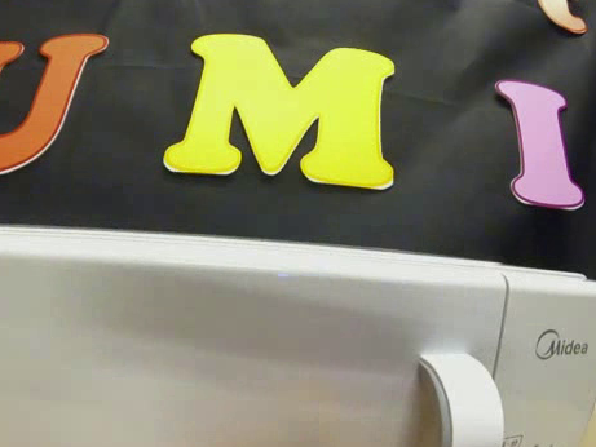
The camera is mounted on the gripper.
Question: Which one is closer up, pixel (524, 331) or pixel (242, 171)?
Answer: Pixel (524, 331).

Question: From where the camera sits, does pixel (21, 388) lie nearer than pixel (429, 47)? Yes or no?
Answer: Yes.

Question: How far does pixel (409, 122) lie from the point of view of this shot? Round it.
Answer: 63cm.

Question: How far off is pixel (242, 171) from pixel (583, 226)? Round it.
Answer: 60cm.

